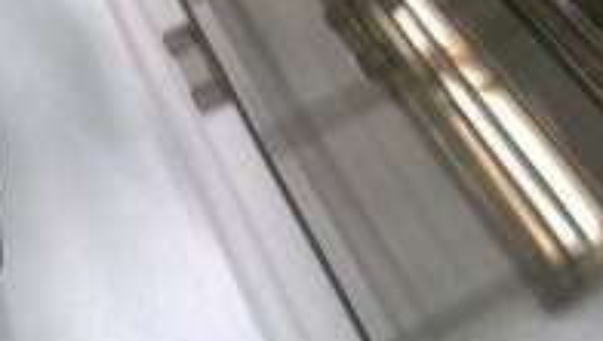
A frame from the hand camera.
| farther target (the surface at (x=176, y=302), the surface at (x=333, y=7)) | the surface at (x=333, y=7) |
| the surface at (x=167, y=99) z-depth | 10.8 inches |
| distance from camera to the surface at (x=50, y=235) | 10.1 inches |
